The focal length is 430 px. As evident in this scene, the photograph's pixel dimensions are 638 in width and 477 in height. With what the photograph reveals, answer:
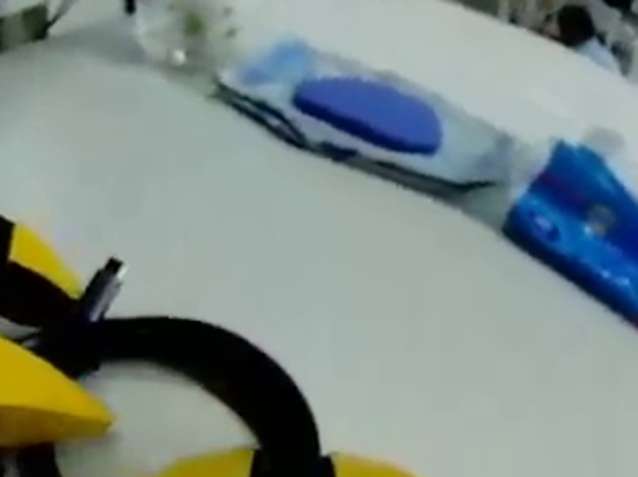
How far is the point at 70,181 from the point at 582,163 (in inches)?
11.43

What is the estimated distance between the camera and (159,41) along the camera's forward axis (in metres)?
0.35

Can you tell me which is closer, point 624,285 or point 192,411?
point 192,411

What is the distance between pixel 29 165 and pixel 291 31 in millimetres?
364

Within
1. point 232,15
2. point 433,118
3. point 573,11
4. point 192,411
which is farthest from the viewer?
point 573,11

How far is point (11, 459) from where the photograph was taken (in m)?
0.10

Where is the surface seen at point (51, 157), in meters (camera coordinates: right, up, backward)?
(-0.166, 0.054, -0.230)

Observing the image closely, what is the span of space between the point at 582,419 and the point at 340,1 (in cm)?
75.1

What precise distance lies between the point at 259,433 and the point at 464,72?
443 mm

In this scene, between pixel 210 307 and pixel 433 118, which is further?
pixel 433 118

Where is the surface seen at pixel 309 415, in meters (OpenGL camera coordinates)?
(-0.002, -0.054, -0.125)

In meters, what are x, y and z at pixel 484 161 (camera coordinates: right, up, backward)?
(0.101, 0.047, -0.246)

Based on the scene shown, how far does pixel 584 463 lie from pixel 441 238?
12.7cm

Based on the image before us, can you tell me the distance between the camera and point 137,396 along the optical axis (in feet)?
0.42

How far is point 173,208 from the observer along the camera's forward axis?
20.4 cm

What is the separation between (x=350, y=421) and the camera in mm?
133

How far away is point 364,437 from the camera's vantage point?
5.09 inches

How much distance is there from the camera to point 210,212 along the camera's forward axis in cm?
20.4

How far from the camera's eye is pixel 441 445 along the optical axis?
129 millimetres

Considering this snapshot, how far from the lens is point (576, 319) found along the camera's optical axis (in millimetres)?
180

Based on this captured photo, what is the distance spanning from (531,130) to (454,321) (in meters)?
0.26

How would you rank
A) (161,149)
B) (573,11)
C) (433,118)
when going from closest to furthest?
(161,149) < (433,118) < (573,11)

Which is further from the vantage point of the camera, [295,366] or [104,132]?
[104,132]
